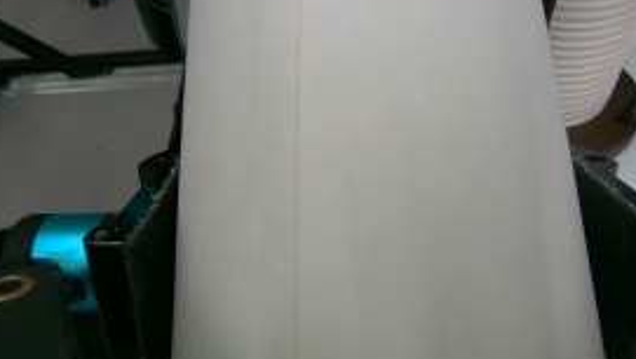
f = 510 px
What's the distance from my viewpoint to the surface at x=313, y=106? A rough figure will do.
7 cm
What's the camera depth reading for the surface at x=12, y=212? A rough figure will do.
126 cm
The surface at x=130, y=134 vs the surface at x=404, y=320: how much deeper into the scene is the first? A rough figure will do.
134 cm
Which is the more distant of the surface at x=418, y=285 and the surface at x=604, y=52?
the surface at x=604, y=52
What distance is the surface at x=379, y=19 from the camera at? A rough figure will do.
7 cm
